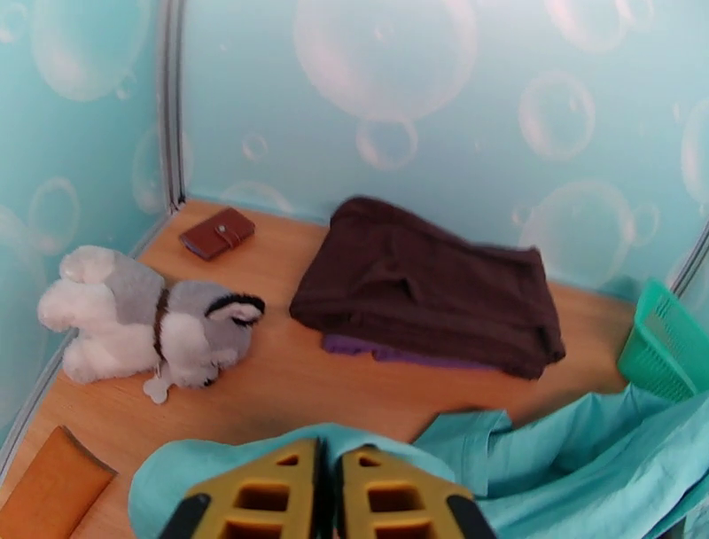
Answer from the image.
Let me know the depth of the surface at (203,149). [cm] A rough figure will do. Approx. 64 cm
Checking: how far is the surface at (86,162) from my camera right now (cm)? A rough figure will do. Approx. 42 cm
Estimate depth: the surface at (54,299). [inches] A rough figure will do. Approx. 11 in
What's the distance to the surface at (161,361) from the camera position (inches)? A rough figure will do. Approx. 15 in
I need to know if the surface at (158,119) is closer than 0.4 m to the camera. No
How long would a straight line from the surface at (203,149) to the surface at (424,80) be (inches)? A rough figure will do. Approx. 16 in
